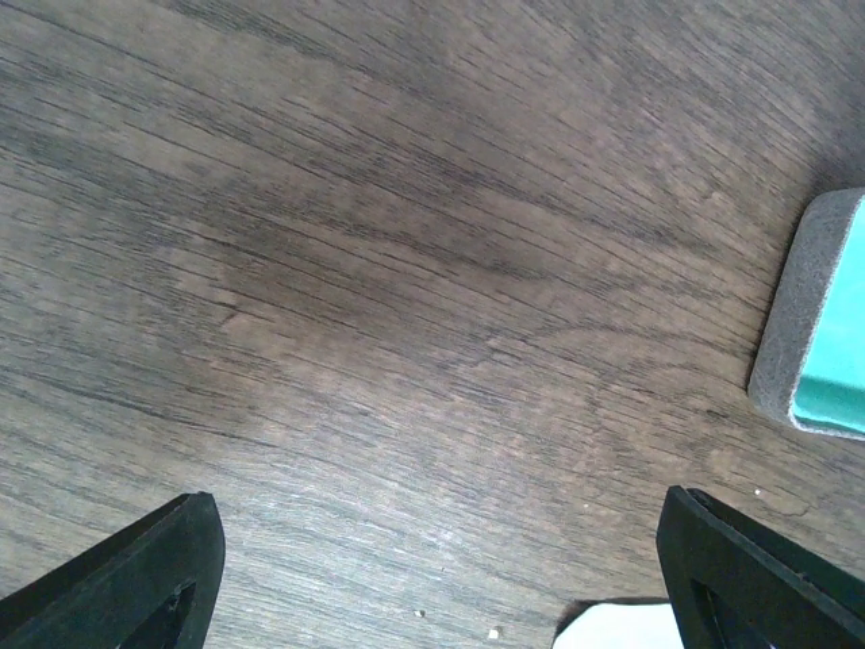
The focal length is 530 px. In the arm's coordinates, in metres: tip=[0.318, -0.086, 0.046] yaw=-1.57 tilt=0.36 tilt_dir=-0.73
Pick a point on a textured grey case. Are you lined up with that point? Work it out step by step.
Textured grey case: at (821, 235)
Spot straight below the gripper: (402, 442)
Gap right in the picture ≈ 0.112 m
Gap up in the picture ≈ 0.051 m
Picture right, in the arm's axes = (cos(yaw), sin(yaw)) = (cos(-1.57), sin(-1.57)) = (0.001, -1.000)
Picture up, in the arm's axes = (-sin(yaw), cos(yaw)) = (1.000, 0.001)
Move = gap right × picture right + gap up × picture up = 0.112 × (0.001, -1.000) + 0.051 × (1.000, 0.001) = (0.051, -0.112) m
Target = tip + move = (0.318, -0.086) + (0.051, -0.112) = (0.369, -0.198) m
Length of the move = √(0.051² + (-0.112)²) = 0.123 m
Lined up (within 0.02 m)? 0.123 ≥ 0.02, so no
